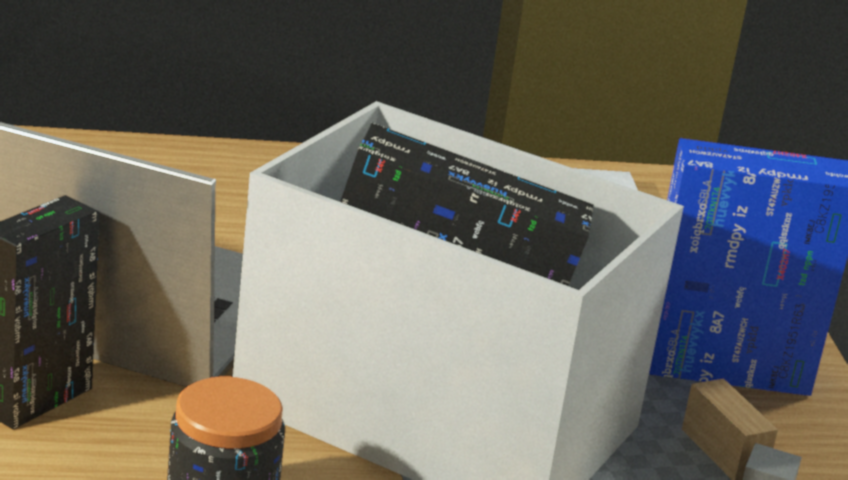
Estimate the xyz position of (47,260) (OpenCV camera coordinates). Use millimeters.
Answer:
(-301, 16, 1451)

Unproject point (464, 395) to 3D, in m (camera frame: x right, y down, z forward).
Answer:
(0.032, 0.123, 1.440)

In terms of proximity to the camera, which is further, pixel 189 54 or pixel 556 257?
pixel 189 54

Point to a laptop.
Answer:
[139,253]

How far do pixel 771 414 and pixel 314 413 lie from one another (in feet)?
1.42

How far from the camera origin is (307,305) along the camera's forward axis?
1.49 m

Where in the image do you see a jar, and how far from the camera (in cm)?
[226, 432], 135.2 cm

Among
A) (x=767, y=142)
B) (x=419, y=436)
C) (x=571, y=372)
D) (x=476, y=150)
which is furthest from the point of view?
(x=767, y=142)

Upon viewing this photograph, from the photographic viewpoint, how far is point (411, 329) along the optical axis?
1.44m

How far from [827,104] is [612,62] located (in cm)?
109.9

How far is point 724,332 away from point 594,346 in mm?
287

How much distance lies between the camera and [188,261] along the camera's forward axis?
59.21 inches

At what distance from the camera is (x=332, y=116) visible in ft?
11.87

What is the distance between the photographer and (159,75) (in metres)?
3.70

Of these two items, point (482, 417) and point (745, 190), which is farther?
point (745, 190)

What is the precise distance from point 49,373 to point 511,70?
1667 mm

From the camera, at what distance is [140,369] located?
1.59 meters

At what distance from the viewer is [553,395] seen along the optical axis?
4.583 ft

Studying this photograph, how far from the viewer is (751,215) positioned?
1612 millimetres
